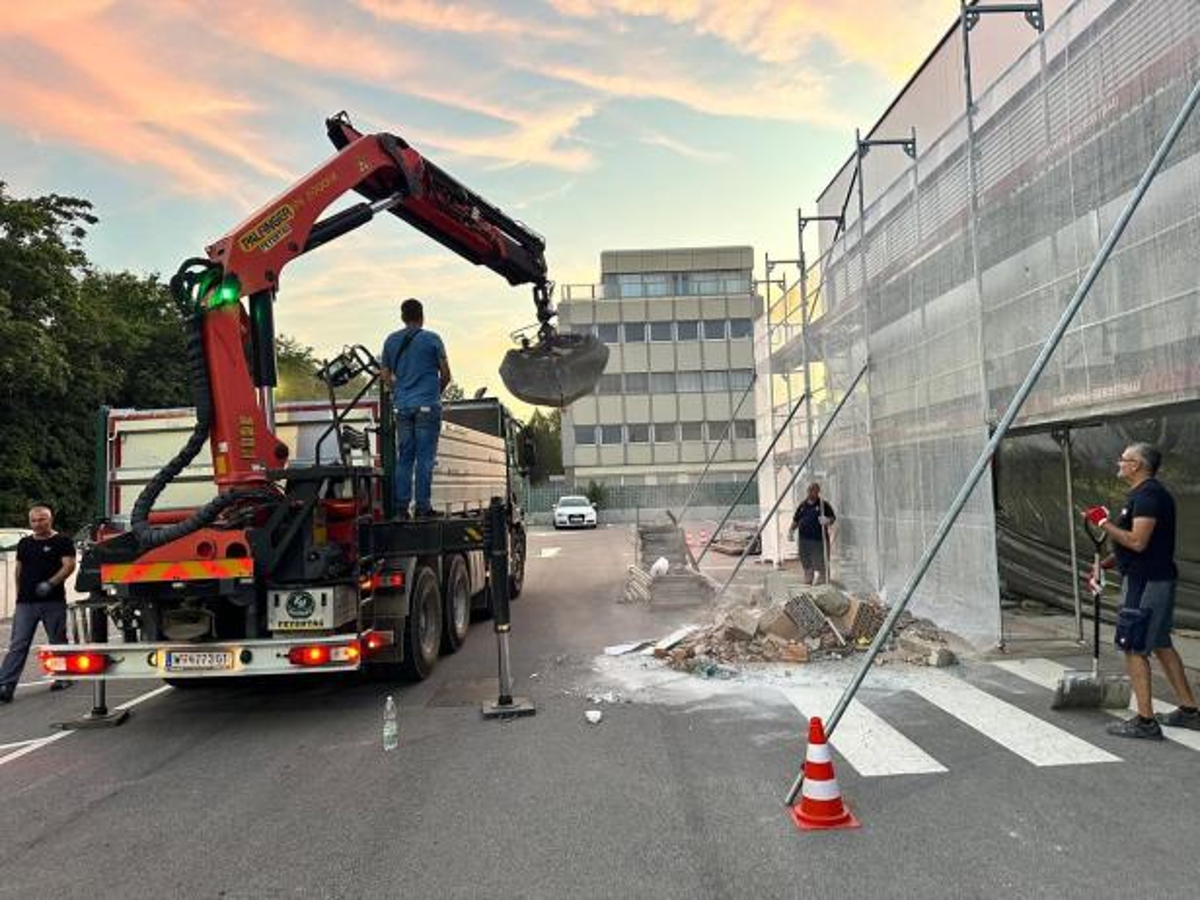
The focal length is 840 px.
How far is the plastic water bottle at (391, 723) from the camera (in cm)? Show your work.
Edges: (390, 695), (390, 750)
Physical size ~ 37.5 cm
Size in the image = 750 - 695 = 55 px
Depth = focal length * physical size / size in the image = 840 * 37.5 / 55 = 572.7 cm
